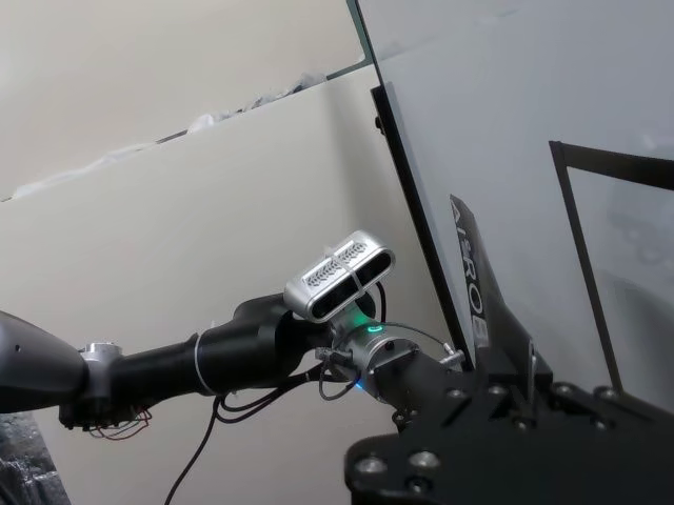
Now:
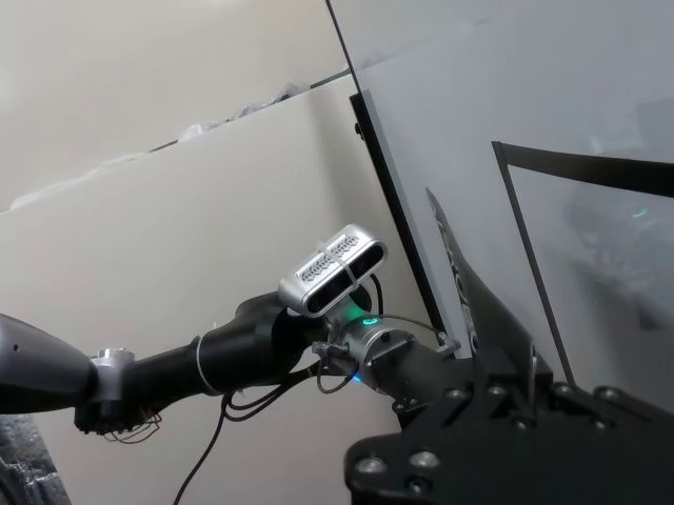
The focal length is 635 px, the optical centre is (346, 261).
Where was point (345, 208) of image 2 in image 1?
[360, 207]
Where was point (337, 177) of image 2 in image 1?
[353, 173]
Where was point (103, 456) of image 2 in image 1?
[104, 457]
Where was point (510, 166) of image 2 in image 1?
[568, 167]
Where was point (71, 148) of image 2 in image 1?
[76, 137]
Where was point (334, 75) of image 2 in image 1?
[352, 65]
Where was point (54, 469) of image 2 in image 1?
[53, 468]
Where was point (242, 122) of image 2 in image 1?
[253, 114]
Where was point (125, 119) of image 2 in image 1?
[133, 107]
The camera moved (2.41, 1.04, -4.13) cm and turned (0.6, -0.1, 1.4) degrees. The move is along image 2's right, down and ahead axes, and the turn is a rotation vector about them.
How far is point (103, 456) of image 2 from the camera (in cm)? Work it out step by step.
In image 1: (104, 457)
Lens distortion: small
Without the rotation = (104, 457) rotated by (-0.6, 0.1, -1.4) degrees = (109, 470)
Disparity in y = 470 - 456 = 14 px
Pixels from centre = 470 - 261 = 209 px
Depth = (focal length * move down - pixels from centre * move ahead) / disparity = (635 * 1.04 - 209 * (-4.13)) / 14 = (660.4 - (-863.17)) / 14 = 1523.57 / 14 = 108.8 cm
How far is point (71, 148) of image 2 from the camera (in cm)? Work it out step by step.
In image 1: (76, 137)
Lens distortion: small
Without the rotation = (76, 137) rotated by (-0.6, 0.1, -1.4) degrees = (75, 151)
Disparity in x = 75 - 71 = 4 px, too small to triangulate
Estimated depth ≈ 121.6 cm
